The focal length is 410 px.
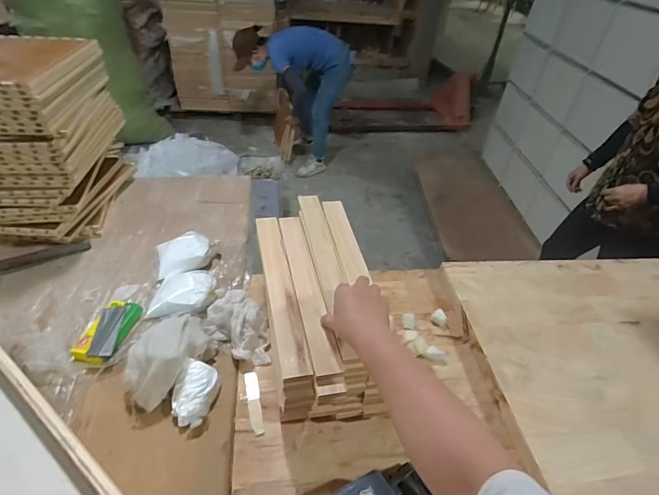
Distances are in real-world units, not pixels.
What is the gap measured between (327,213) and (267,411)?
377 mm

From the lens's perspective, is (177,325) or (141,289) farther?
(141,289)

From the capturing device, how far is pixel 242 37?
8.119ft

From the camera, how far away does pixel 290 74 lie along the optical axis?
2.50 meters

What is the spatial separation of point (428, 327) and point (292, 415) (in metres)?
0.31

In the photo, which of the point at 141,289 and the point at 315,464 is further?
the point at 141,289

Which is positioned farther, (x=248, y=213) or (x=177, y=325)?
(x=248, y=213)

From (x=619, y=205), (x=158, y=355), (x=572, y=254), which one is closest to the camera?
(x=158, y=355)

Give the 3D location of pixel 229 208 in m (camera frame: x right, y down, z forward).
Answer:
(-0.261, -0.101, 1.065)

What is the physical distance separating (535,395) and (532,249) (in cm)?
157.1

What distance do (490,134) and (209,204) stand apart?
6.954 feet

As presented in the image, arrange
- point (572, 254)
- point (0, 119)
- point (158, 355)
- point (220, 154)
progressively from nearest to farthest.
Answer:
point (158, 355) → point (0, 119) → point (572, 254) → point (220, 154)

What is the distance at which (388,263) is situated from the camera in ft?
6.87

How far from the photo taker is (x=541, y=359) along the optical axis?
70.2 centimetres

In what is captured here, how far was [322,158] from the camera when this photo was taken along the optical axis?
2.78 m

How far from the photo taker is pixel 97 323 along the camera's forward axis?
73.1cm

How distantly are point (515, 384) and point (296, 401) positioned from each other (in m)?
0.37

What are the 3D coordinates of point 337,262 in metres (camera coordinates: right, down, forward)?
(0.014, 0.026, 0.706)

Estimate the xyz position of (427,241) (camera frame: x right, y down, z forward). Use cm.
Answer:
(56.5, -3.4, 235.7)

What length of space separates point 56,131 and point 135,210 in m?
0.28

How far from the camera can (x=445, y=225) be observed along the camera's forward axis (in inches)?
83.94

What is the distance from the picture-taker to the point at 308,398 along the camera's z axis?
1.822 feet

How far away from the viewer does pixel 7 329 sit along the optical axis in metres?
0.70
